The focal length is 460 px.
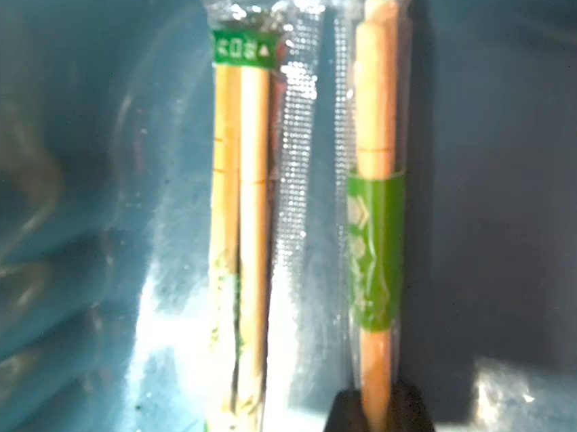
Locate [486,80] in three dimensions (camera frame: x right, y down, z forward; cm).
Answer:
(3.6, -2.3, 7.5)

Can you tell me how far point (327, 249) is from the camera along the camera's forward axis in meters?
0.090

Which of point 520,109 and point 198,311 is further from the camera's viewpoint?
point 198,311

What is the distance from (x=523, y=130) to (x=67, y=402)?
0.106m

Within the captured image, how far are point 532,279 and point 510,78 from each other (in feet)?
0.122

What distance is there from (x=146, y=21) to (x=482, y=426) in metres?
0.099

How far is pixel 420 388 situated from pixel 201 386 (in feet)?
0.153

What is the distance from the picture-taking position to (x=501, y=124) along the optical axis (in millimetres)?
77

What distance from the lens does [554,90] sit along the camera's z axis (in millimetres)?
72

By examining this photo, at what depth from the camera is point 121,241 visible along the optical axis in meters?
0.102

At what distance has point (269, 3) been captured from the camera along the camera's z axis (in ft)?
0.249

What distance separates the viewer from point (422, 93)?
3.11 inches

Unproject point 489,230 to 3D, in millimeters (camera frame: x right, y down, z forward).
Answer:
(39, 3, 83)

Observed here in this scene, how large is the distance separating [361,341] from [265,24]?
56 mm

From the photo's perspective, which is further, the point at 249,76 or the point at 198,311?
the point at 198,311

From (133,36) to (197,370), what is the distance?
6.5 centimetres

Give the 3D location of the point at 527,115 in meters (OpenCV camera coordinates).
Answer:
(0.043, -0.017, 0.075)

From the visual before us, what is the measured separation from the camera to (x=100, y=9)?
78 mm

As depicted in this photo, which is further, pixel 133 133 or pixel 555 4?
pixel 133 133

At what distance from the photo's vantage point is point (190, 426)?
0.364 feet

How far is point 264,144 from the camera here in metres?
0.084
